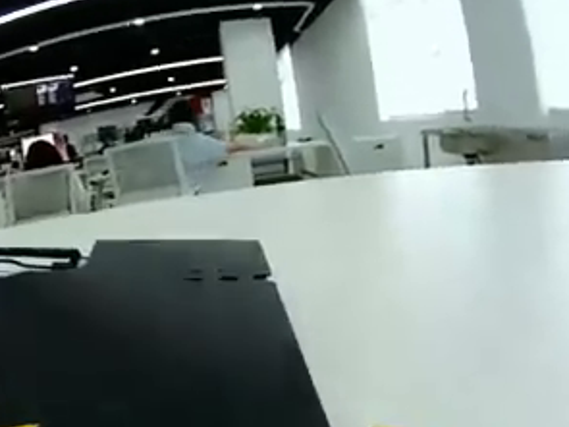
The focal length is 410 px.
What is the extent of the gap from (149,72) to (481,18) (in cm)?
474.9

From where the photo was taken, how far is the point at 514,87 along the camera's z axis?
87.74 inches

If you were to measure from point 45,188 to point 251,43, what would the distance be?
14.868 feet

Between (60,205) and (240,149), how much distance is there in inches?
58.77

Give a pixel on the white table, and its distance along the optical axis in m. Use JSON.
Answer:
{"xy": [546, 286], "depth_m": 0.240}

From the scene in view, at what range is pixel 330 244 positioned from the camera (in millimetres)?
382

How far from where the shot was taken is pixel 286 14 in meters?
5.894

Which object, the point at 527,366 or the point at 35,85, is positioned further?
the point at 35,85

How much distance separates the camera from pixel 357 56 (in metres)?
4.727

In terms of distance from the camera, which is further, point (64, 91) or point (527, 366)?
point (64, 91)

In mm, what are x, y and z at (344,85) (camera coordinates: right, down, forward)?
(856, -1720, 5353)

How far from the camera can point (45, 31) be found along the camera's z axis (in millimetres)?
4188

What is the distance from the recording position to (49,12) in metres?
3.734

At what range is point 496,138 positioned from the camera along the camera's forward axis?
7.000 feet

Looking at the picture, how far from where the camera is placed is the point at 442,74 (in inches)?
120.06

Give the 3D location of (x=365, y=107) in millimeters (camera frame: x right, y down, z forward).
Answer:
(1012, -1283, 4807)

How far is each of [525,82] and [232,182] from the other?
221.0cm

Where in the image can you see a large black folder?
[64,402]

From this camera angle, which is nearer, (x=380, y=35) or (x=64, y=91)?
(x=64, y=91)
